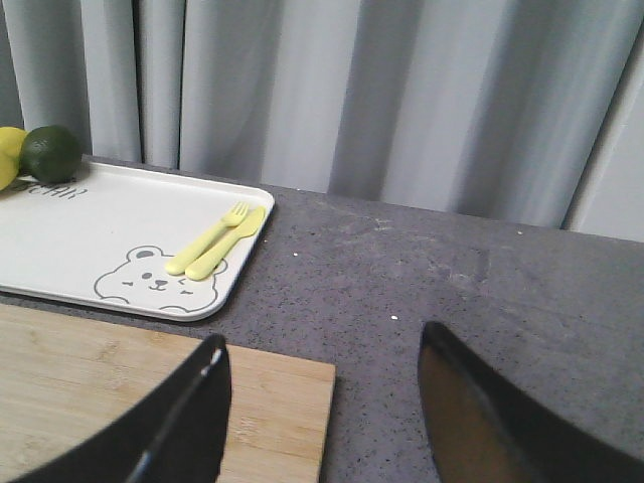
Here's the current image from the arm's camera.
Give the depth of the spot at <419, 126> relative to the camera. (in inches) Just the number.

26.6

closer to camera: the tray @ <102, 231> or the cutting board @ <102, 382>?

cutting board

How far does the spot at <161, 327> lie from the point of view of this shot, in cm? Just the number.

42.9

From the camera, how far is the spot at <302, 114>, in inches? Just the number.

27.7

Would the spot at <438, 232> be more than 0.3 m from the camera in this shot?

yep

